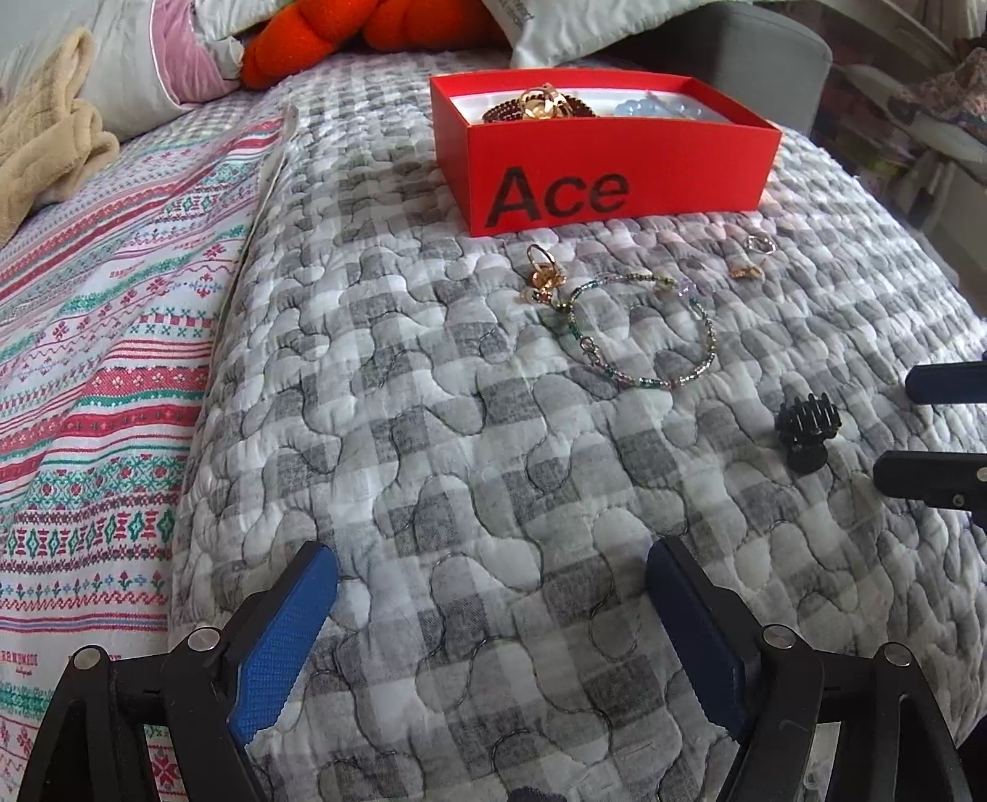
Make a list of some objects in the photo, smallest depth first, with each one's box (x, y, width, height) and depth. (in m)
- black hair claw clip: [775, 393, 67, 82]; 0.127 m
- red box: [431, 68, 350, 168]; 0.183 m
- beaded bracelet: [524, 244, 193, 147]; 0.184 m
- beaded bracelet: [482, 83, 115, 40]; 0.203 m
- silver ring: [744, 233, 34, 22]; 0.209 m

